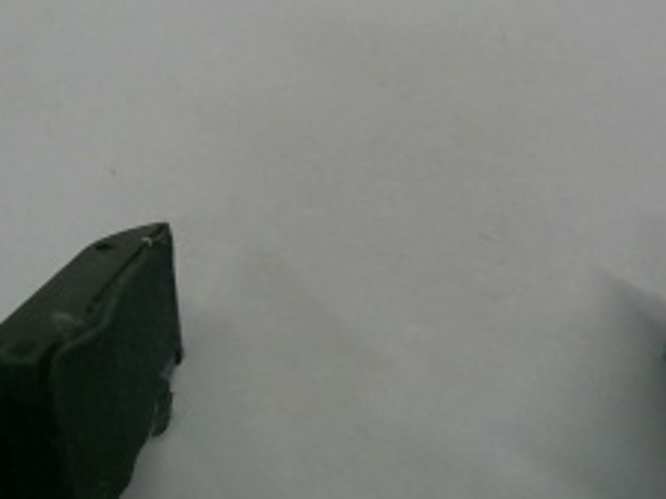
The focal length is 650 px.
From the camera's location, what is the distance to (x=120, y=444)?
7.5cm

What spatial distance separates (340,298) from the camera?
0.12 metres

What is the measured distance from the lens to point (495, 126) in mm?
128

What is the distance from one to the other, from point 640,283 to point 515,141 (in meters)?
0.04

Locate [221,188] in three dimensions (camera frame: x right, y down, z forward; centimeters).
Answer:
(-2.1, -1.2, 12.5)

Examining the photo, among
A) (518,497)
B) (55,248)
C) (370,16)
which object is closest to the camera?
(518,497)

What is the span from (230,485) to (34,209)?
63 mm

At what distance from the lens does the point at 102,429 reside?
71 mm

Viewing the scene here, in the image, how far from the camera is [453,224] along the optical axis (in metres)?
0.12

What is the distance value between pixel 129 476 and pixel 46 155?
0.249ft

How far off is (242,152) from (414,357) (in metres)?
0.05

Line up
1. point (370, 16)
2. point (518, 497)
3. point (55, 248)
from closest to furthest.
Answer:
1. point (518, 497)
2. point (55, 248)
3. point (370, 16)

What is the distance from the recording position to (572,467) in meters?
0.10

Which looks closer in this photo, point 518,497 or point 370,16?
point 518,497

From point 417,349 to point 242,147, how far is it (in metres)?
0.05

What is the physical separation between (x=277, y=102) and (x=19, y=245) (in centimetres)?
5.6

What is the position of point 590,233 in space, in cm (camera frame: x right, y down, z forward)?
(4.8, -0.3, 11.8)

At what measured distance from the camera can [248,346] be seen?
11.2 centimetres

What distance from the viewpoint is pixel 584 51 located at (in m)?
0.14

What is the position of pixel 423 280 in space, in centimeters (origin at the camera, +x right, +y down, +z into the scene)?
(1.6, 0.6, 11.6)

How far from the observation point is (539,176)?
123 millimetres

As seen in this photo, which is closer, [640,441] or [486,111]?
[640,441]

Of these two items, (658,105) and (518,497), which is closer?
(518,497)
